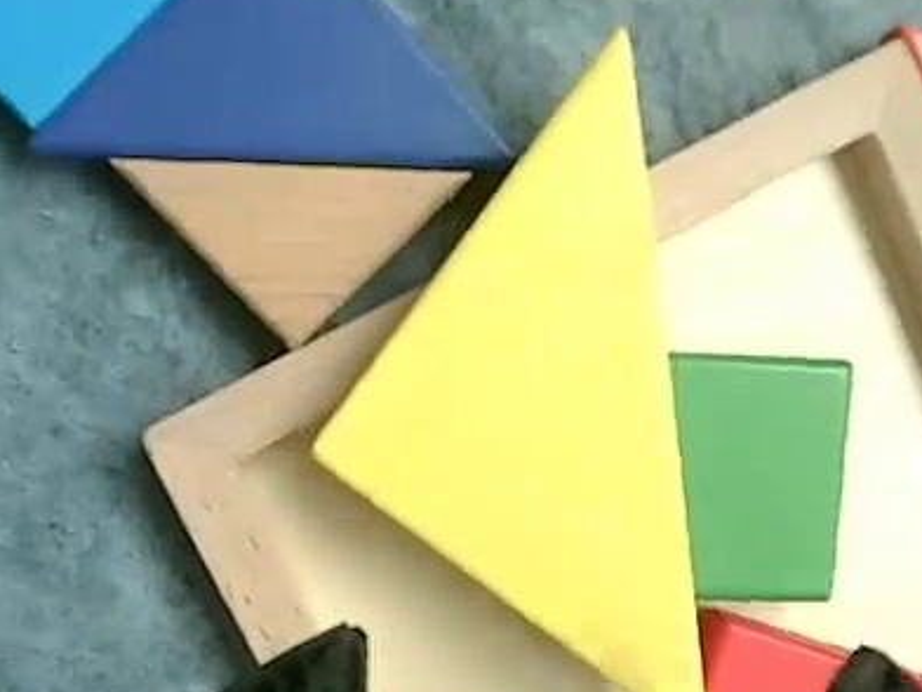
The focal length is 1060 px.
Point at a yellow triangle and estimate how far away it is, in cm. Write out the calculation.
Position in the image: (509, 431)
Edge pixels: (327, 423), (668, 386)
Apparent size = sqrt((668 - 327)^2 + (423 - 386)^2) = 343 px
Actual size: about 4.5 cm
Distance = focal length * actual size / apparent size = 1060 * 4.5 / 343 = 13.9 cm
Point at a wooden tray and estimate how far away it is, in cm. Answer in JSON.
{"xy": [822, 231], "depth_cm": 15.9}
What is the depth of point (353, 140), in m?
0.143
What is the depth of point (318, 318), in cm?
14.5
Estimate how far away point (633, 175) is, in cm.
13.7
